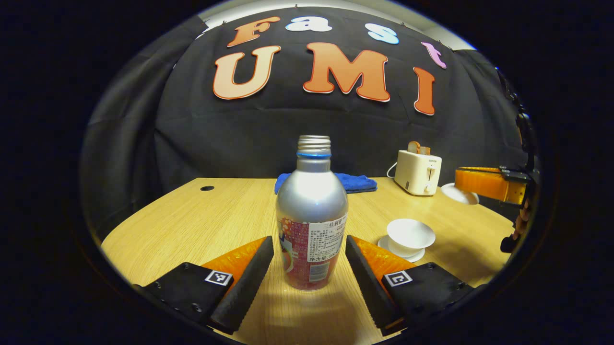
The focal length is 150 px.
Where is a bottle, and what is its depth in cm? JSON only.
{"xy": [312, 195], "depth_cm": 11.1}
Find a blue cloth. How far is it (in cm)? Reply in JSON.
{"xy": [357, 183], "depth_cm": 51.1}
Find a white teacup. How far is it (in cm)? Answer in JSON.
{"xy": [404, 248], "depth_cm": 15.3}
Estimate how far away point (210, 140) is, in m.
0.54
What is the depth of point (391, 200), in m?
0.44
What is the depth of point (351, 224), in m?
0.31
